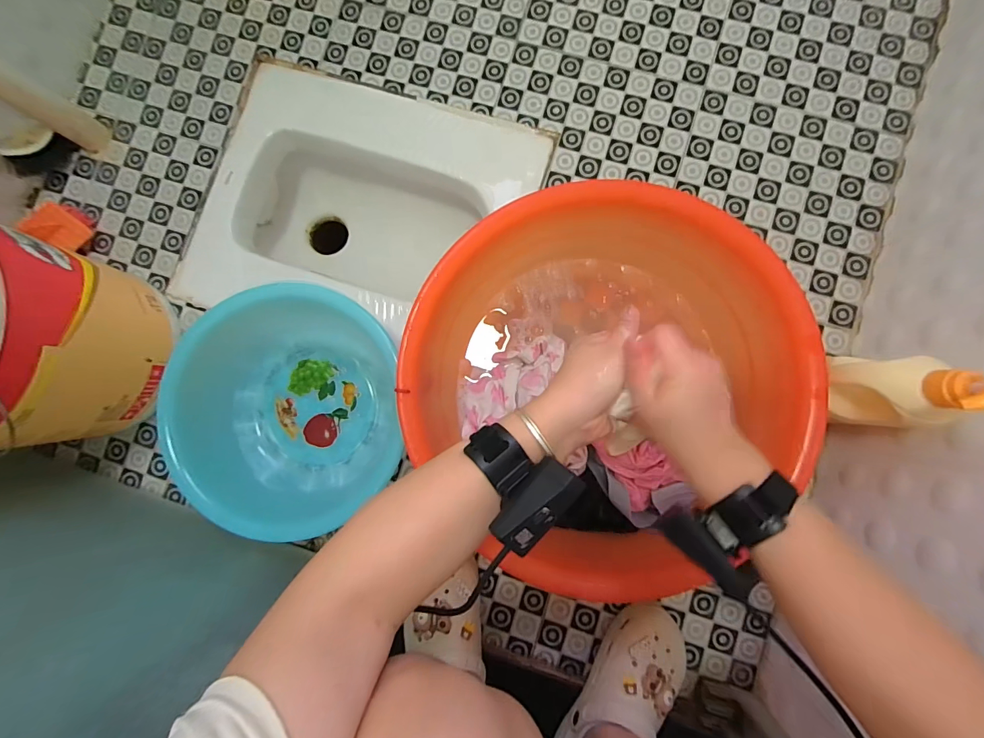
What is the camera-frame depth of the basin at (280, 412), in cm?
60.2
